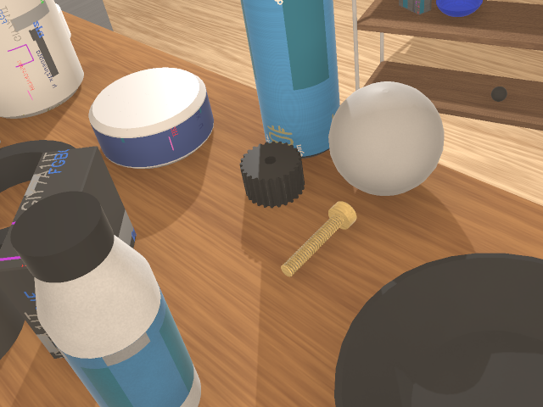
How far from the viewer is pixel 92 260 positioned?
0.182 metres

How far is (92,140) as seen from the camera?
42.9 centimetres

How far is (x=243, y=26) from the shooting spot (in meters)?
2.064

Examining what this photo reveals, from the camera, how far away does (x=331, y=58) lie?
1.105 ft

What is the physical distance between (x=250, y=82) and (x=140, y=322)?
5.334 ft

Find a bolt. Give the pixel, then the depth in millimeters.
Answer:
(338,220), 318 millimeters

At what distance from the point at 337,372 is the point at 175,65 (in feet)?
1.128

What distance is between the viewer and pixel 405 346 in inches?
10.06

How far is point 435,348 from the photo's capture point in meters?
0.258

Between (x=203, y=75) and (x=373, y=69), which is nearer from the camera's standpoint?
(x=203, y=75)

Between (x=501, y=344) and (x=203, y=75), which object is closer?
(x=501, y=344)

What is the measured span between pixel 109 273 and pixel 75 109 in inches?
12.30

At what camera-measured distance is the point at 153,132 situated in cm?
37.0

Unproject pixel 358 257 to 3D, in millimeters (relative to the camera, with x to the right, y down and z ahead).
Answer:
(48, 30, 309)

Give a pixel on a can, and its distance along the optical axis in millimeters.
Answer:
(152, 118), 376 millimeters

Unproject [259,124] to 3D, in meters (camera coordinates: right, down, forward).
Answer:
(-0.009, -0.058, 0.414)

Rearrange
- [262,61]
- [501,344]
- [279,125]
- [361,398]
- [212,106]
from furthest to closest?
1. [212,106]
2. [279,125]
3. [262,61]
4. [501,344]
5. [361,398]

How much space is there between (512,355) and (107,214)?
211 mm

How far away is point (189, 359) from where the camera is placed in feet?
0.822
